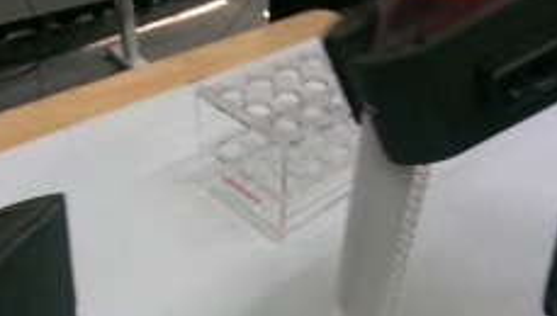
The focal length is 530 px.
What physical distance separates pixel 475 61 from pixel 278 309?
212 mm

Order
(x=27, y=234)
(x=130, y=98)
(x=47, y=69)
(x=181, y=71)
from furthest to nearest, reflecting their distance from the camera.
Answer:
1. (x=47, y=69)
2. (x=181, y=71)
3. (x=130, y=98)
4. (x=27, y=234)

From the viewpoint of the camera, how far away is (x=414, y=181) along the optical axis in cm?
11.3

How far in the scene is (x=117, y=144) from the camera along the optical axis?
1.319ft

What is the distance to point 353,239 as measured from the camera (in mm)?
119

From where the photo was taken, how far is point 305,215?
34.1 cm

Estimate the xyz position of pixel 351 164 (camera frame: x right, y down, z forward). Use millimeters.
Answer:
(49, 5, 365)

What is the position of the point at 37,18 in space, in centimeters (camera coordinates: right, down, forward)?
(-94.7, -54.7, 208.6)

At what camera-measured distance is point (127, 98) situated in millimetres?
502

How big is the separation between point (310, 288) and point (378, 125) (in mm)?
206

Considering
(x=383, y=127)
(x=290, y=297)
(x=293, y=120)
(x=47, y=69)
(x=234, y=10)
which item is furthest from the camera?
(x=234, y=10)

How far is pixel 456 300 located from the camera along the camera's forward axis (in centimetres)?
28.7

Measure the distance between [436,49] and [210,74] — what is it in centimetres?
47.4

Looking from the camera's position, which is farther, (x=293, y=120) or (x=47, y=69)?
(x=47, y=69)

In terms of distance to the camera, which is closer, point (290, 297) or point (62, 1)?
point (290, 297)

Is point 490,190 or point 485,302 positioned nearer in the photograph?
point 485,302

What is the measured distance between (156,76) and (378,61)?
0.476 m

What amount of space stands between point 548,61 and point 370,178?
0.127 ft

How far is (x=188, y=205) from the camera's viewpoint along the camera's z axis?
0.345m

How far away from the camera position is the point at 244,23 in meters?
2.297

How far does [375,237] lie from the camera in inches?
4.55

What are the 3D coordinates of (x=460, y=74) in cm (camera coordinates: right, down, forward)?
(3.1, -1.4, 9.2)
